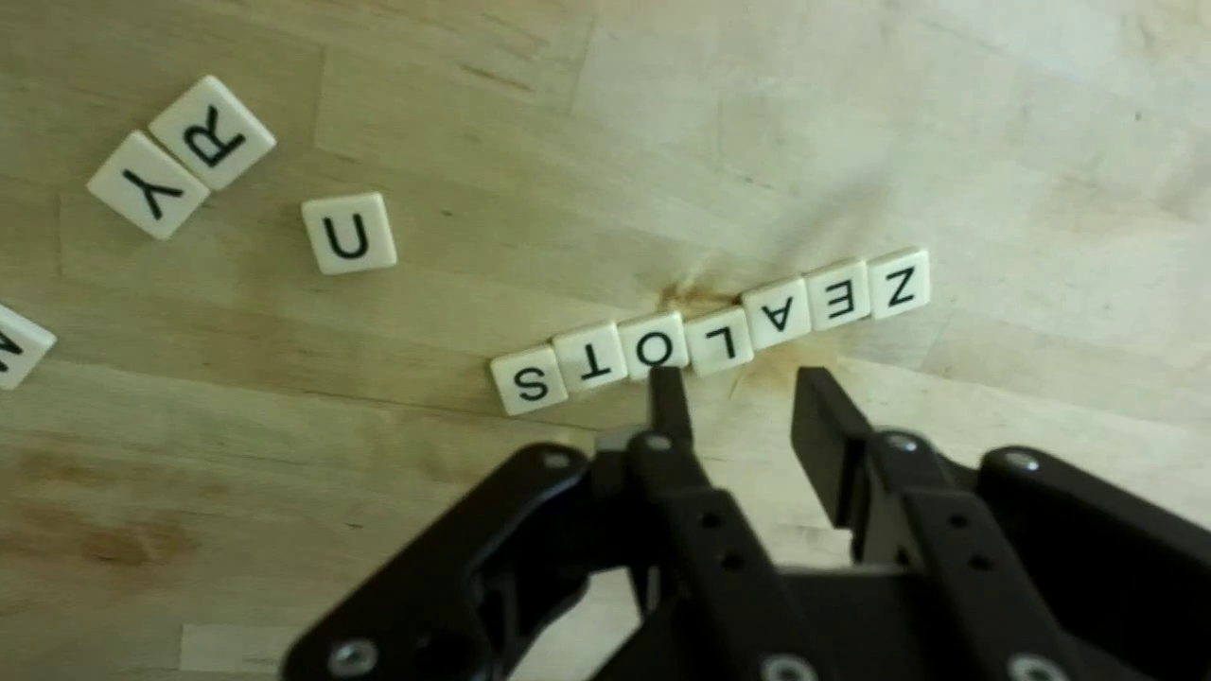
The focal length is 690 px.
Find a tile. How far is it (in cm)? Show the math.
Location: (208, 129)
Endpoints: (183, 162), (243, 105)
Size in the image = √((243 - 183)² + (162 - 105)²) = 83 px
Real size ≈ 1.9 cm
Distance = focal length × real size / size in the image = 690 × 1.9 / 83 = 15.8 cm
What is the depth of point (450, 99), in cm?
16.3
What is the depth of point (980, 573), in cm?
8.6
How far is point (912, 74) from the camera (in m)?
0.181
